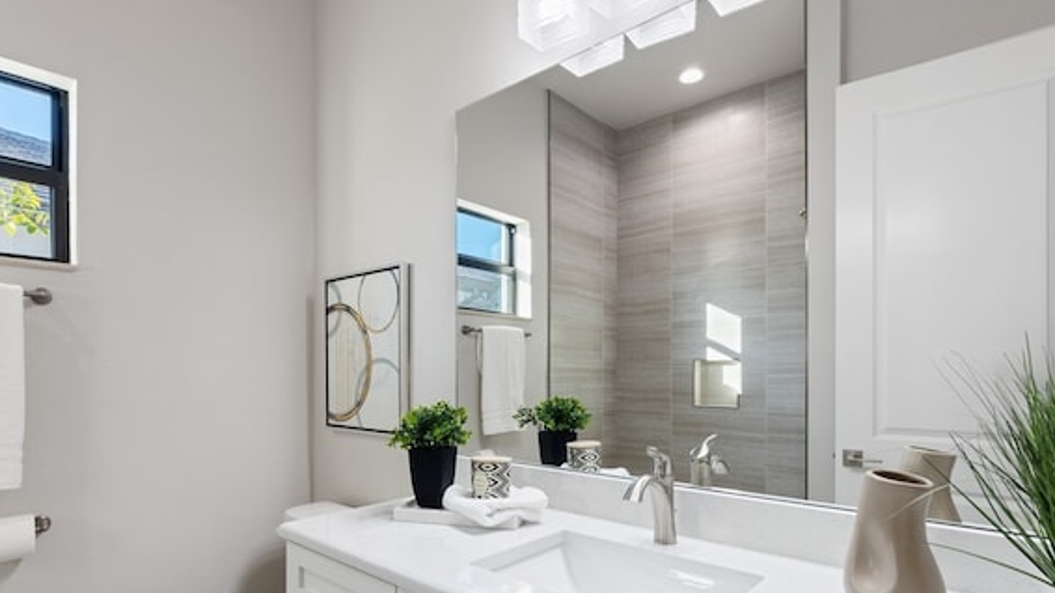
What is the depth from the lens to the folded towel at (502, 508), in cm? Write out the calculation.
Edge pixels: (443, 505), (547, 508)
Actual size parallel to the image plane ≈ 24.1 cm
Size in pixels = √((547 − 443)² + (508 − 505)²) = 104 px
Focal length ≈ 550 px
Depth = focal length × actual size / size in pixels = 550 × 24.1 / 104 = 127.5 cm
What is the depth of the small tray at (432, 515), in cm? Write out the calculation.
Edge pixels: (391, 516), (474, 524)
Actual size parallel to the image plane ≈ 20.4 cm
Size in pixels = √((474 − 391)² + (524 − 516)²) = 83 px
Depth = focal length × actual size / size in pixels = 550 × 20.4 / 83 = 135.2 cm
